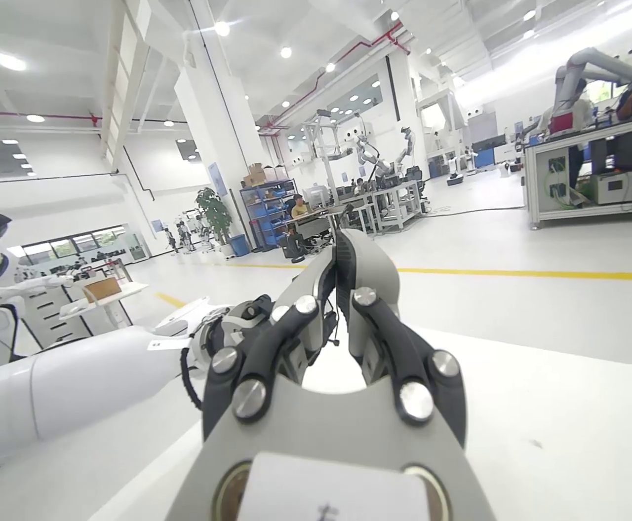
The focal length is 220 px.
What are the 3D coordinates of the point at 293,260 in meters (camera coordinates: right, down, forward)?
(-0.716, 0.296, 3.831)

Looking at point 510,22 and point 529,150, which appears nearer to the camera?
point 529,150

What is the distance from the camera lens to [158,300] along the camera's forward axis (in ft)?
11.738

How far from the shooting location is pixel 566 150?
221.2 cm

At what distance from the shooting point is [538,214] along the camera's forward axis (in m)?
2.401

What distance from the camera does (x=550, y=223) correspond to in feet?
8.130

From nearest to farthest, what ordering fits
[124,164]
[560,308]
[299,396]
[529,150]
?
[299,396]
[560,308]
[529,150]
[124,164]

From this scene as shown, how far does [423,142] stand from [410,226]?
337.5 cm

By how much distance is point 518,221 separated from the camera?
2.798 metres

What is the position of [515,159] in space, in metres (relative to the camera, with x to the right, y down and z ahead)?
(4.220, -1.968, 5.148)

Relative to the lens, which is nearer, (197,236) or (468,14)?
(468,14)

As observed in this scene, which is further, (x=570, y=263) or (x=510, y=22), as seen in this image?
(x=510, y=22)

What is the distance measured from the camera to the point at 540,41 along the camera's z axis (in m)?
4.927

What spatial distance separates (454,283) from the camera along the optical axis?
189.0 centimetres

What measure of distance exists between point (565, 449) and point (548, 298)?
64.03 inches

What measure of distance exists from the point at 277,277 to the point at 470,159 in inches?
237.35

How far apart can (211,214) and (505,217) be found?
5.568m

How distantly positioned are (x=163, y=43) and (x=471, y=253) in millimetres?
5885

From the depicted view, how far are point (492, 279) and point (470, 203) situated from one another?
293.2 cm

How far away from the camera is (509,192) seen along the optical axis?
13.490ft

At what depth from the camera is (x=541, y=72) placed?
4.990 metres

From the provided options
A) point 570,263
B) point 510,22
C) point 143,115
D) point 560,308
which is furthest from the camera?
point 143,115

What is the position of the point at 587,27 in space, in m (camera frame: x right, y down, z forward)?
(5.189, -4.449, 4.426)
